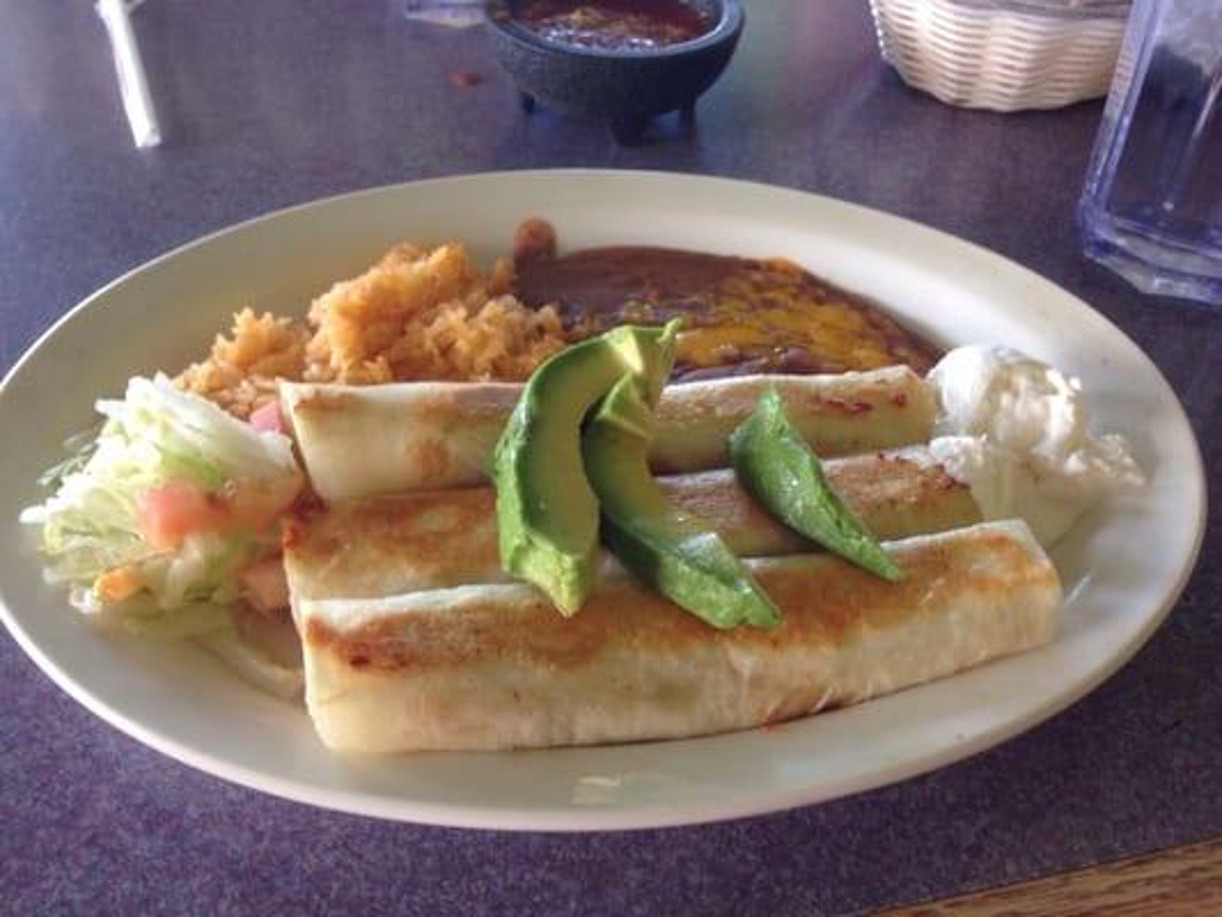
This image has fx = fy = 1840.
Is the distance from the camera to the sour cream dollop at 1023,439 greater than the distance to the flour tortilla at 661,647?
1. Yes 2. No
1
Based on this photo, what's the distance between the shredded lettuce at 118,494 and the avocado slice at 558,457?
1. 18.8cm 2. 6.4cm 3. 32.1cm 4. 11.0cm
4
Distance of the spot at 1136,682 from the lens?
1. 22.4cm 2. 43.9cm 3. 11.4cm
2
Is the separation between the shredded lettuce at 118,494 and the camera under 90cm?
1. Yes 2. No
1
